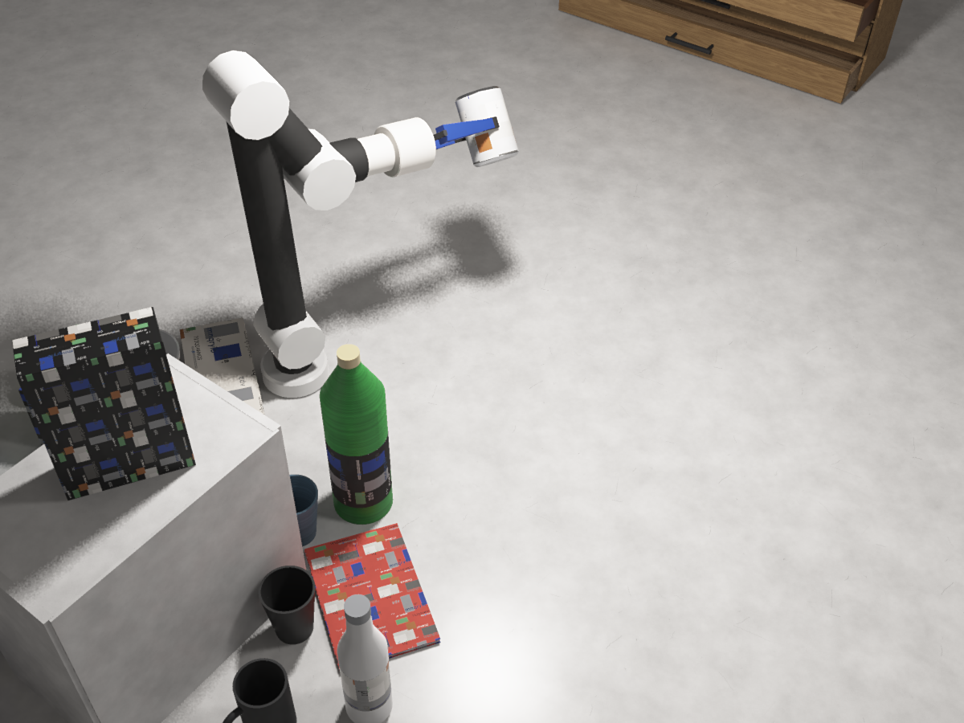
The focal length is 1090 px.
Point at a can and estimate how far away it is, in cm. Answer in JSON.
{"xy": [491, 139], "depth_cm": 167.2}
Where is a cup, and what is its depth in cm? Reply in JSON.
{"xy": [287, 597], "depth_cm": 146.4}
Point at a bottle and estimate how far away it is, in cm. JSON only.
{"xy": [364, 664], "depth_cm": 127.2}
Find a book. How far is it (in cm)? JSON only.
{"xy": [378, 579], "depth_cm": 151.7}
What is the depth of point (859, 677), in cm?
143.1
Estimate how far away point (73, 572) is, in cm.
115.3
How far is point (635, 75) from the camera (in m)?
2.493
